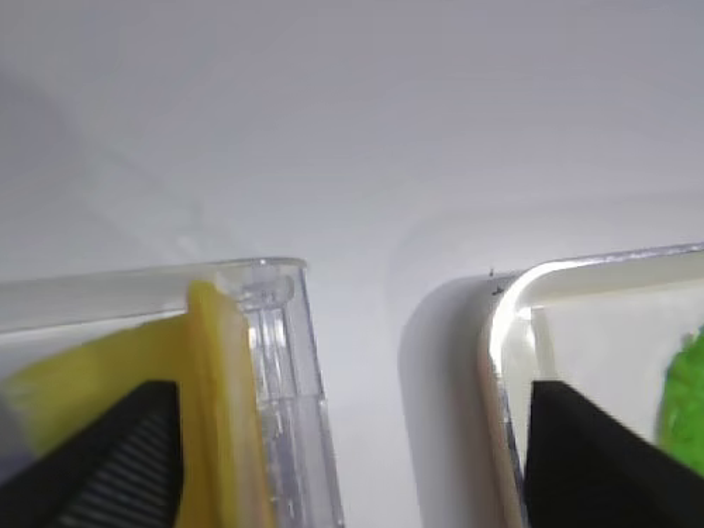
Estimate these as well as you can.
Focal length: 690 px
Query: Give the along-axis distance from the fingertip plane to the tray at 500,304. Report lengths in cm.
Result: roughly 8.9 cm
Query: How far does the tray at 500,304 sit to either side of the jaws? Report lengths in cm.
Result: right by 4.5 cm
